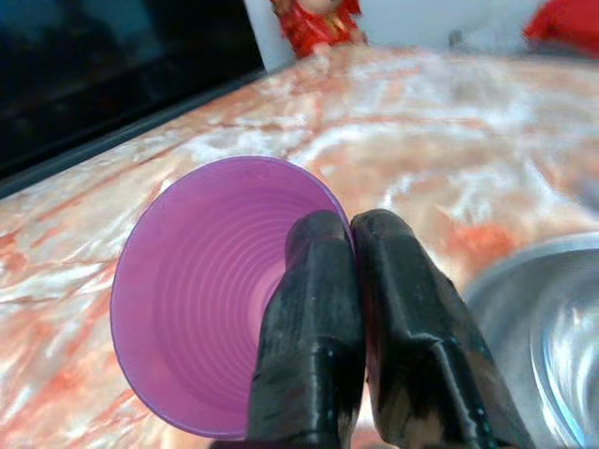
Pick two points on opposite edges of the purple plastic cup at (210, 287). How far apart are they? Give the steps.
Physical size ≈ 7.8 cm
Endpoints: (151, 408), (273, 159)
Apparent size = √((273 − 151)² + (408 − 159)²) = 277 px
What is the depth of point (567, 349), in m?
0.181
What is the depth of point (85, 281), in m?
0.353
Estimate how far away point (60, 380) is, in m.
0.267
